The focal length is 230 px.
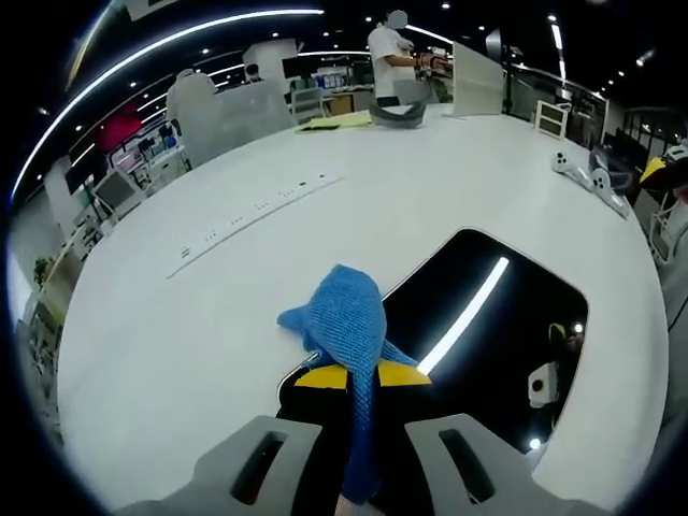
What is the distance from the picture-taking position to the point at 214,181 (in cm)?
43.3

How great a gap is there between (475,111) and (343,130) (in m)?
0.760

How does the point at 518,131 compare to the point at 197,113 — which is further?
the point at 518,131

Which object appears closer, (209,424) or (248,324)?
(209,424)

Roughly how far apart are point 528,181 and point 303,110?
2.857 metres

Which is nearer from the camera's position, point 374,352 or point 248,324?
point 374,352

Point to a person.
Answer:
(389,59)

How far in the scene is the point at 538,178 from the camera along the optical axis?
0.309 meters

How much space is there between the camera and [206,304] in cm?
17.9

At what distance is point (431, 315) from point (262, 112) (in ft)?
3.147

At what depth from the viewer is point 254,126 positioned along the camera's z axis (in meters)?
0.711

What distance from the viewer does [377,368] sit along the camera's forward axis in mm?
94

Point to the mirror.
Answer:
(495,344)

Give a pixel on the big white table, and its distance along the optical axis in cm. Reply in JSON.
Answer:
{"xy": [194, 344], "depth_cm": 14.9}

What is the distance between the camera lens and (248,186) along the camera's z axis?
0.362 meters

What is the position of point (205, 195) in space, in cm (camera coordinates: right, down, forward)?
(-31.4, -14.2, 38.1)

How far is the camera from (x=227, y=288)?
19.1cm

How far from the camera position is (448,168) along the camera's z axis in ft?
1.093

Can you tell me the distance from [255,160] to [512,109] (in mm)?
2065

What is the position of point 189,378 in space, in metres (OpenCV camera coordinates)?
(-0.133, 0.092, 0.126)
